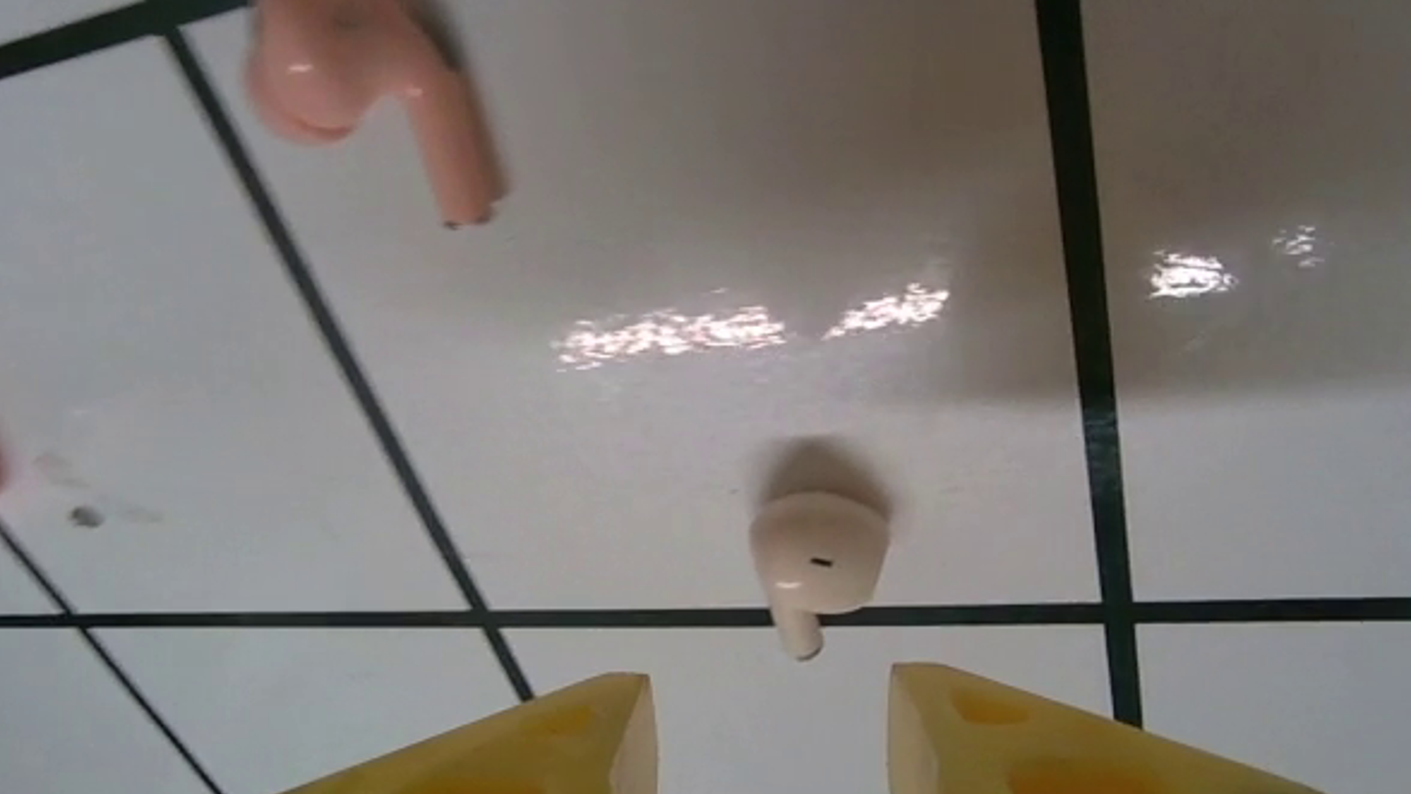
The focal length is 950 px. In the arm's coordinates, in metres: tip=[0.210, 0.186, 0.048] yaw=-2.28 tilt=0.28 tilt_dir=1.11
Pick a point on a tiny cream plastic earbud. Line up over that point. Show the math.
Tiny cream plastic earbud: pixel (819, 555)
Where the gripper would land: (835, 507)
Error right in the picture ≈ -0.001 m
Error up in the picture ≈ -0.005 m
Picture right, in the arm's axes = (cos(yaw), sin(yaw)) = (cos(-2.28), sin(-2.28)) = (-0.651, -0.759)
Picture up, in the arm's axes = (-sin(yaw), cos(yaw)) = (0.759, -0.651)
Move = error right · picture right + error up · picture up = -0.001 · (-0.651, -0.759) + (-0.005) · (0.759, -0.651) = (-0.003, 0.004) m
Goal = tip + move = (0.210, 0.186) + (-0.003, 0.004) = (0.207, 0.190) m
Length of the move = √((-0.003)² + 0.004²) = 0.005 m
Already lined up (within 0.02 m)? 0.005 < 0.02, so yes
